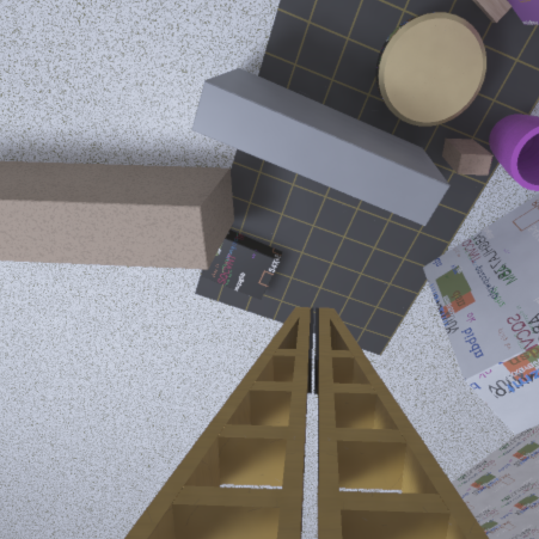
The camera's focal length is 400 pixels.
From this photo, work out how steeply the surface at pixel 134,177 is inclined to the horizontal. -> 90°
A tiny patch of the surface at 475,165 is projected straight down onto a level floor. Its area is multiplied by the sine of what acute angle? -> 90°
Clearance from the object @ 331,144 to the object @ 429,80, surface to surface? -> 2 centimeters
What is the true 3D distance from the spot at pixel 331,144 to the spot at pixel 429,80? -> 11 centimeters
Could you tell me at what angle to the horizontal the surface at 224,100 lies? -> 0°
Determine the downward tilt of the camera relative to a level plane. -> 57°
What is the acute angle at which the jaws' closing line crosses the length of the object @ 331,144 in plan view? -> 22°
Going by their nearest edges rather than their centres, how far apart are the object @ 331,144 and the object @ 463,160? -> 2 centimeters
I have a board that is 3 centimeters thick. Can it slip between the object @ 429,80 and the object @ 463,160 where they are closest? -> no
